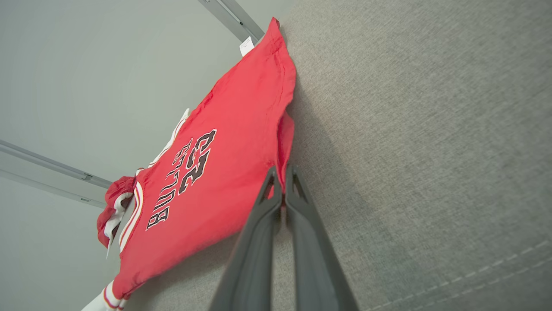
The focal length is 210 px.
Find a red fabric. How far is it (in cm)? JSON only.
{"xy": [123, 186], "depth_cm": 55.9}
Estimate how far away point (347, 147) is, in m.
0.148
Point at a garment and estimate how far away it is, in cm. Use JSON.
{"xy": [198, 185], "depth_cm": 21.4}
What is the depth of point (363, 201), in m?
0.131
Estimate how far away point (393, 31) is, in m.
0.158
